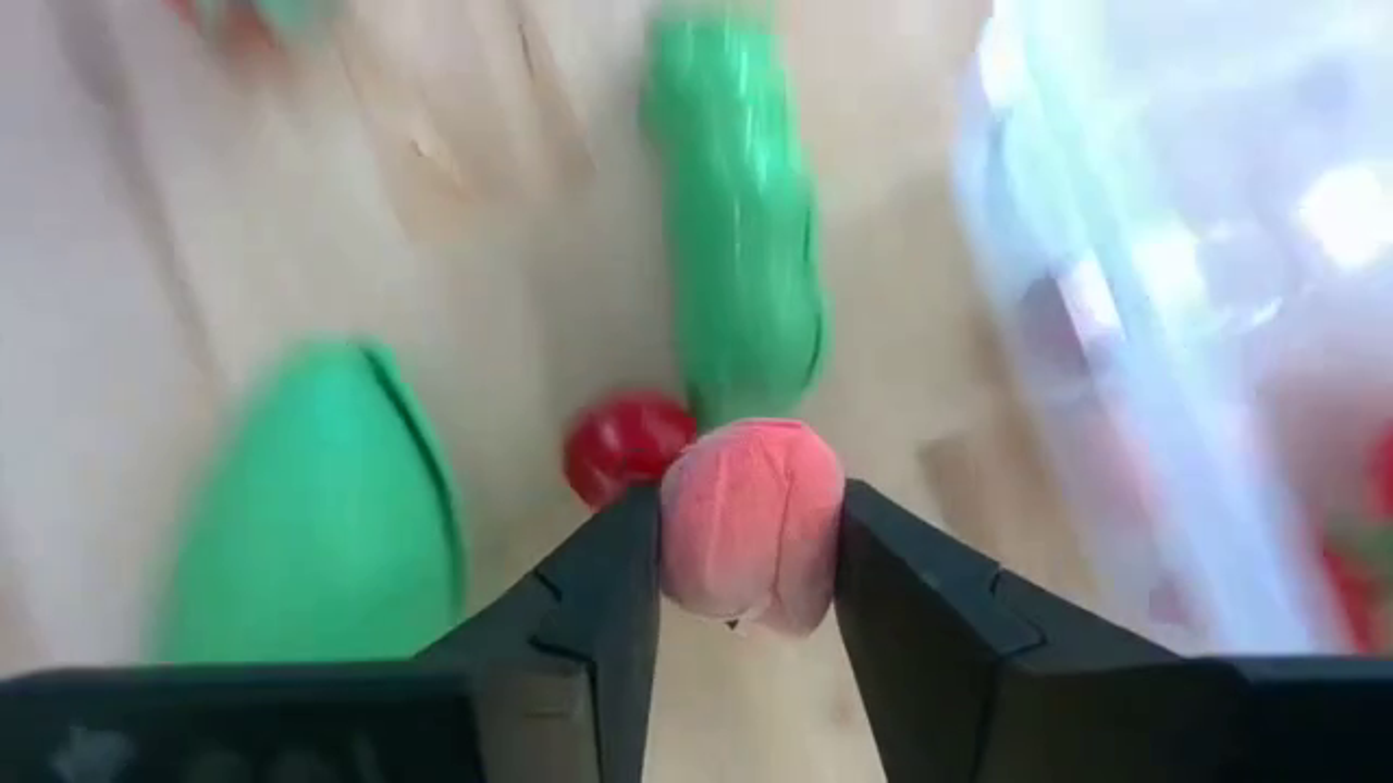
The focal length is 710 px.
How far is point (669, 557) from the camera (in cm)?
9.5
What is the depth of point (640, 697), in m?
0.08
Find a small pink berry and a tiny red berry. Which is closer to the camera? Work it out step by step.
Small pink berry: at (745, 523), depth ≈ 9.4 cm
Tiny red berry: at (627, 444), depth ≈ 13.5 cm
Depths: 9.4 < 13.5
Closer: small pink berry
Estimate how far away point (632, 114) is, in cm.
15.4
